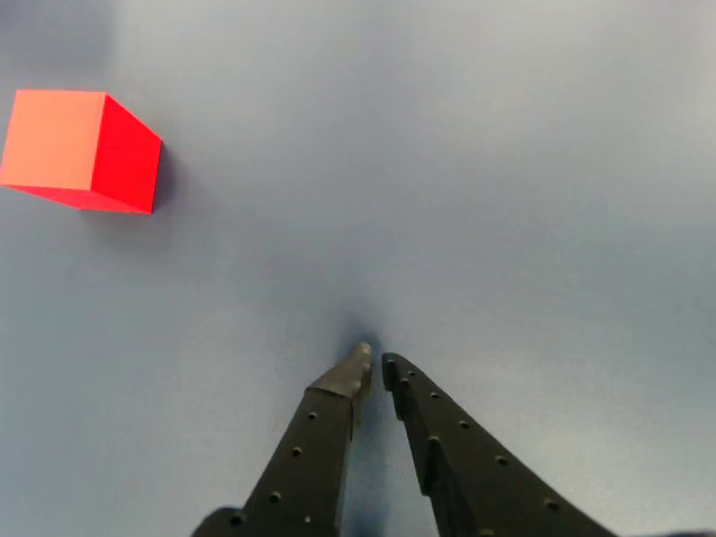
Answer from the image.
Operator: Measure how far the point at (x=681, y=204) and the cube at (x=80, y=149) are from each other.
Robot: roughly 9.4in
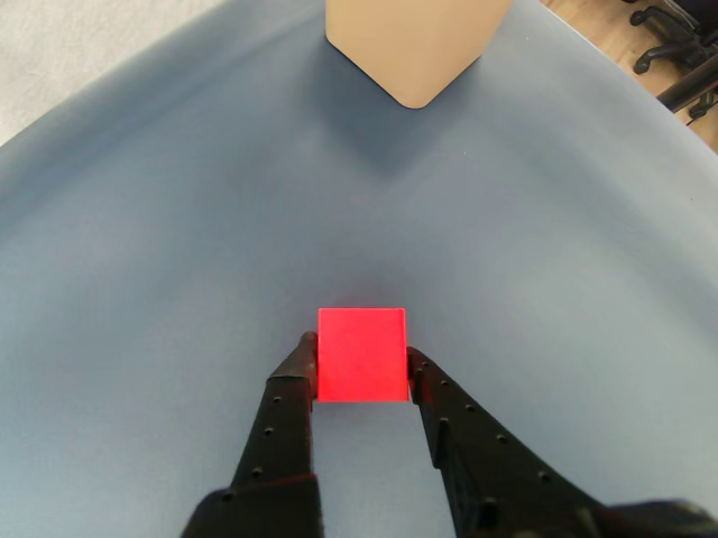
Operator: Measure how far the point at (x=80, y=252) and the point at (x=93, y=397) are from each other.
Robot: roughly 2.9in
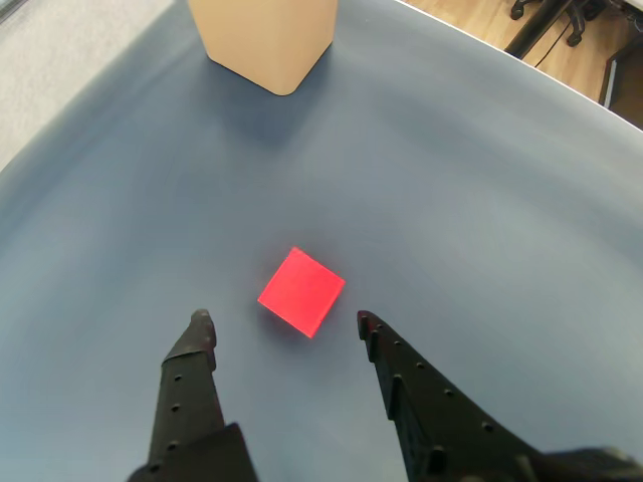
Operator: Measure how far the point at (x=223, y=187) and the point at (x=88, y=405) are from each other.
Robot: roughly 7.0in
